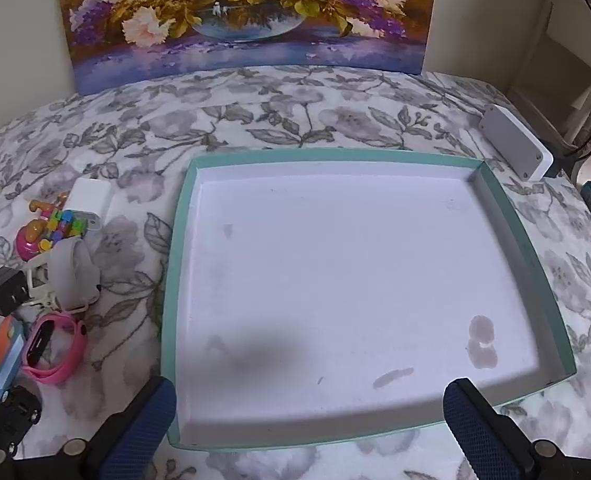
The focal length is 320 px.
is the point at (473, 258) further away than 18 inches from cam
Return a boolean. false
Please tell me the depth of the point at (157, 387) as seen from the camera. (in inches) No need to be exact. around 3 inches
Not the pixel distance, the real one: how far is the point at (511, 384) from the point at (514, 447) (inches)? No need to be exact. around 7 inches
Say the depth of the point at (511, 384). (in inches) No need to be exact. around 7 inches
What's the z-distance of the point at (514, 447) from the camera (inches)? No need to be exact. around 2 inches
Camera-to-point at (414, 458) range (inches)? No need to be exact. around 6 inches
